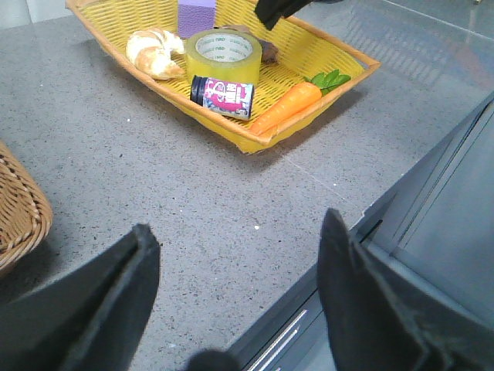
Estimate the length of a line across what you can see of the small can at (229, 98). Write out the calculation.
Physical span ≈ 7.7 cm
Opposite edges: (191, 92), (251, 102)
Span in pixels = √((251 − 191)² + (102 − 92)²) = 61 px
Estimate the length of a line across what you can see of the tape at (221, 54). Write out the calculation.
Physical span ≈ 10.5 cm
Opposite edges: (185, 55), (260, 57)
Span in pixels = √((260 − 185)² + (57 − 55)²) = 75 px
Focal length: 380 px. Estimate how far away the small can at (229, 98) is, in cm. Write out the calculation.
Distance from the camera = focal length × physical span ÷ span in pixels = 380 × 7.7 ÷ 61 = 48.0 cm
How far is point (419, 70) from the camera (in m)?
0.693
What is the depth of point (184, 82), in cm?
56.2
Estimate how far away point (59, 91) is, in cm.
52.2
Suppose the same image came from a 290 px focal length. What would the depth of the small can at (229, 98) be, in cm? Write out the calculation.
Distance from the camera = focal length × physical span ÷ span in pixels = 290 × 7.7 ÷ 61 = 36.6 cm
